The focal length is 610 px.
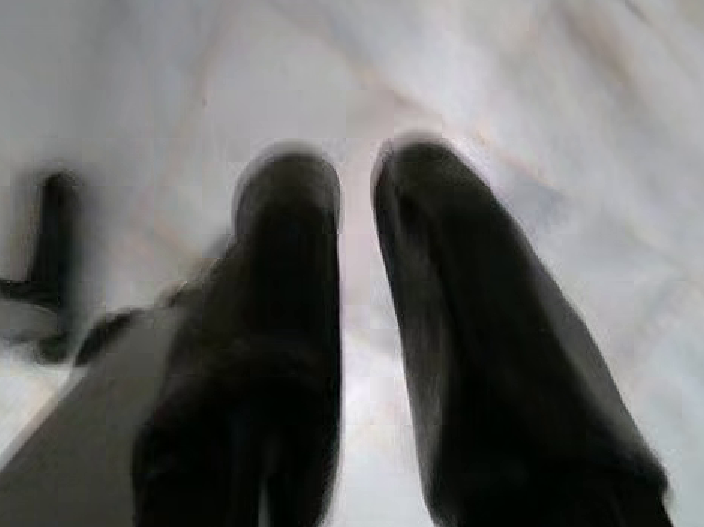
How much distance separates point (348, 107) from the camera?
560 mm

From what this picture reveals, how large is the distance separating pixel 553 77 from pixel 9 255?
555 mm

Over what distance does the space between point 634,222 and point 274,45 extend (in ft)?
1.32

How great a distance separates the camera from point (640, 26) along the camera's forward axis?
0.58 meters

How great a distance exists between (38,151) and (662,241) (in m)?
0.63

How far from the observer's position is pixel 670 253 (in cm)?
63.9

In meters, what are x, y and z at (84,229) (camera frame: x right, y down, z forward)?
(-0.260, -0.033, 0.584)

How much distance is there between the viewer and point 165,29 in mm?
548

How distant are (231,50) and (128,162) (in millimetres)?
143

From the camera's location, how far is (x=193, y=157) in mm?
563

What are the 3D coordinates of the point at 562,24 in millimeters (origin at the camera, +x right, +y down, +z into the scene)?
(199, -226, 570)

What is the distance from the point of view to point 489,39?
56.3 centimetres

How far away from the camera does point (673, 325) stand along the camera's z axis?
2.187 ft

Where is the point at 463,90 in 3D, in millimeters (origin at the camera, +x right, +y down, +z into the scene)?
(106, -164, 572)

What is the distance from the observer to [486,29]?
0.56 metres

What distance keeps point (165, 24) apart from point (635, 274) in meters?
0.53

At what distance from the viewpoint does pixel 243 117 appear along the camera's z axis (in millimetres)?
558

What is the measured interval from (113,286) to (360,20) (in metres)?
0.35
